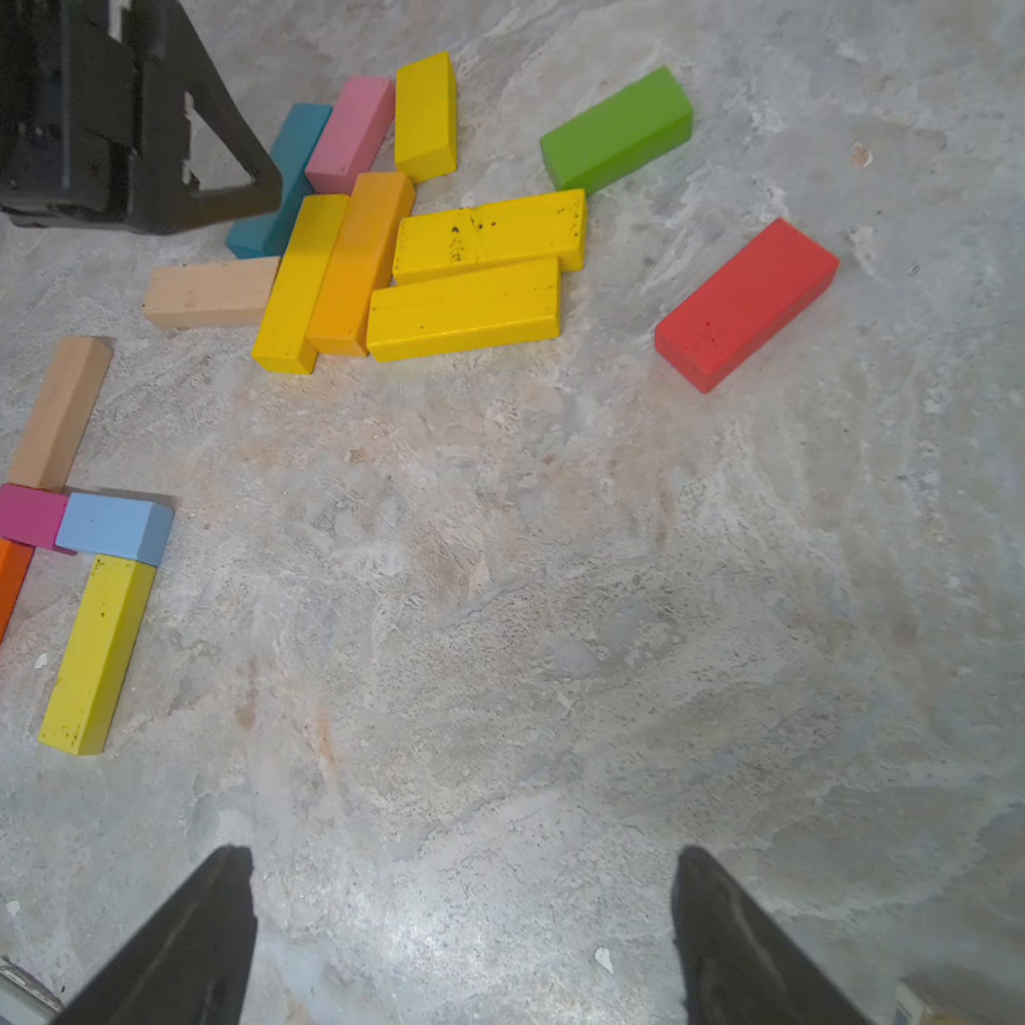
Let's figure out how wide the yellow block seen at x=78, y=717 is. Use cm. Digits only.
3.3
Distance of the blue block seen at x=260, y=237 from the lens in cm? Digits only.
31.7
